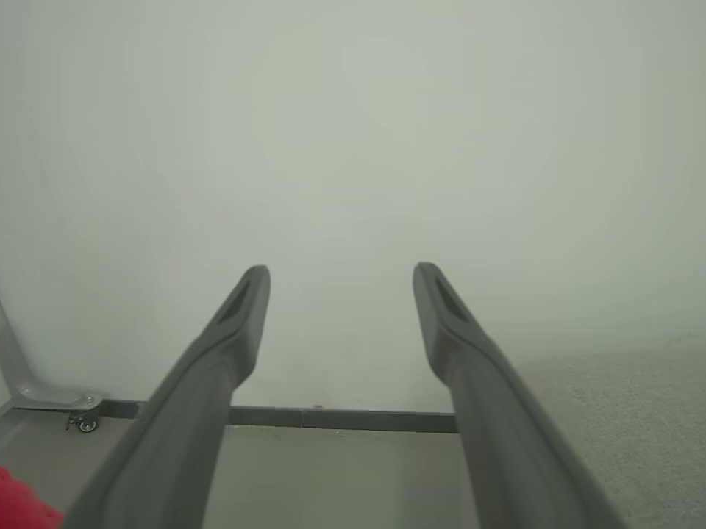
From where this photo was taken, how far away is point 628,198 in cm? About 59.1 centimetres.
What's the range from the camera to point 23,41 in cm? About 57.6 centimetres.
Say the depth of point 147,88. Measure in cm. About 58.9 centimetres.
Can you measure point 369,206 to point 199,306 in cm? About 39.5 centimetres.
